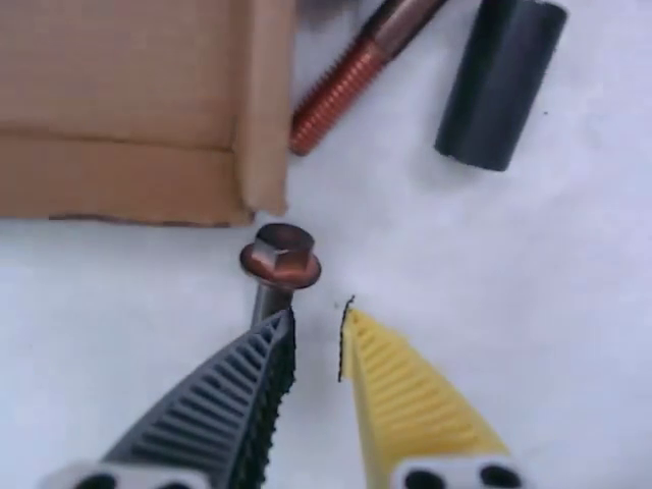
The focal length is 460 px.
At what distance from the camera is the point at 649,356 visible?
17.9 centimetres

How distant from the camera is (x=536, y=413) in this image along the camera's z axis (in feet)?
0.586

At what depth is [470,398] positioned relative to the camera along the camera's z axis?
0.170 meters

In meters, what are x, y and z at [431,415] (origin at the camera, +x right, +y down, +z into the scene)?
(0.020, 0.033, 0.090)

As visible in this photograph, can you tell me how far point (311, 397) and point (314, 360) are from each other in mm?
15

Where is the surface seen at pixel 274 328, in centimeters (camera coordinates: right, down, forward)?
(-1.3, 2.1, 11.8)

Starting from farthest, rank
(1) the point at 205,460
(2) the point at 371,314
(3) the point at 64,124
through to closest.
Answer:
1. (2) the point at 371,314
2. (3) the point at 64,124
3. (1) the point at 205,460

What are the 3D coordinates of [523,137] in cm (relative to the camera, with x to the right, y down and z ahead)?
(5.8, -3.2, 13.7)

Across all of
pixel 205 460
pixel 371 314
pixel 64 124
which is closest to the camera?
pixel 205 460

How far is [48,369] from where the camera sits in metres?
0.135

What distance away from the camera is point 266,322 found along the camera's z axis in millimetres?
118

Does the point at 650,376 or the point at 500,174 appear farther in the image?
the point at 650,376

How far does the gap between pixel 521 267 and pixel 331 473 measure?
0.330ft

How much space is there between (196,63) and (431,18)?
0.060m

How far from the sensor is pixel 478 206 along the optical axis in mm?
142

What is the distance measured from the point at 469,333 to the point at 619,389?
0.076 m

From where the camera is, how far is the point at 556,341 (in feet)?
0.550

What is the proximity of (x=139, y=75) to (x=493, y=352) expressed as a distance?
0.141m

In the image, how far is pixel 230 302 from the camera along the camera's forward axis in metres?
0.138

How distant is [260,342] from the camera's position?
0.365 ft

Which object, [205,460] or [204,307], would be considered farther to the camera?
[204,307]
